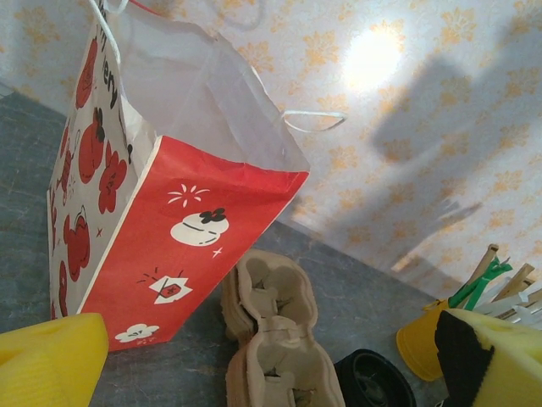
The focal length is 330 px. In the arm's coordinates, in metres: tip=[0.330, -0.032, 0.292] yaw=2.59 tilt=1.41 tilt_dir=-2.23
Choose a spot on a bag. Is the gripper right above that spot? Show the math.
Bag: at (179, 160)
Where the gripper would land: below the image
Offset right in the image: about -0.039 m
Offset up in the image: about 0.094 m
Image right, in the arm's axes = (cos(yaw), sin(yaw)) = (cos(2.59), sin(2.59)) = (-0.852, 0.524)
Image up, in the arm's axes = (-sin(yaw), cos(yaw)) = (-0.524, -0.852)
Move = offset right * image right + offset up * image up = -0.039 * (-0.852, 0.524) + 0.094 * (-0.524, -0.852) = (-0.016, -0.101) m
New position = tip + move = (0.330, -0.032) + (-0.016, -0.101) = (0.314, -0.133) m
Distance to move = sqrt((-0.016)^2 + (-0.101)^2) = 0.102 m
Lined up (within 0.02 m)? 0.102 >= 0.02, so no
